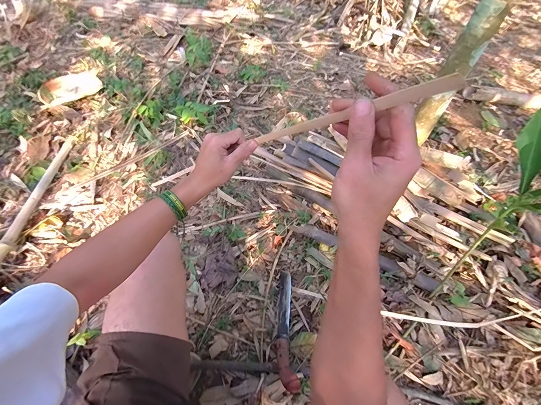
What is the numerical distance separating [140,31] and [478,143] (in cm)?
215.1

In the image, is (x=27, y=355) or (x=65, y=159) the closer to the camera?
(x=27, y=355)

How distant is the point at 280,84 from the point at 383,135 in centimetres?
143.9

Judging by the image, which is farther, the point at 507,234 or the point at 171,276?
the point at 507,234

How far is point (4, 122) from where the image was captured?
1.21 m

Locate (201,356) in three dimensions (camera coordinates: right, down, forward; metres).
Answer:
(-0.198, 0.442, 0.765)

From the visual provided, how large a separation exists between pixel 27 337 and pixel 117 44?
191.7 centimetres

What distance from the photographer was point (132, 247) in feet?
1.32

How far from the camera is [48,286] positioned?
30.7 centimetres

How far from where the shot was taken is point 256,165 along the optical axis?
119.1 centimetres

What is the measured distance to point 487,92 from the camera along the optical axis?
1.45 m

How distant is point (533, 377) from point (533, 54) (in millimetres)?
2290

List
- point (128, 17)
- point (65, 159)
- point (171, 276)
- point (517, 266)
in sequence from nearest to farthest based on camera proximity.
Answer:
point (171, 276)
point (517, 266)
point (65, 159)
point (128, 17)

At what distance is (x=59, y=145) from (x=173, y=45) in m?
0.93

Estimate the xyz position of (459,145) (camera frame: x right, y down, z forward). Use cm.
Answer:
(92.5, -28.1, 130.4)

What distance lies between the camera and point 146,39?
172.1 cm

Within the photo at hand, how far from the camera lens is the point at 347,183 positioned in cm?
24.1

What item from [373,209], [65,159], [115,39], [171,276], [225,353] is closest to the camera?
[373,209]

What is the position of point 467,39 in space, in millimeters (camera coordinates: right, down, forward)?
(625, -516, 845)

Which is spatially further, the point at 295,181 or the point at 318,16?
the point at 318,16

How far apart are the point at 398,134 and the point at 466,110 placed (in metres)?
1.60

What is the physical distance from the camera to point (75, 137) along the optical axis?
3.962ft

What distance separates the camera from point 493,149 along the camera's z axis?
1.32m
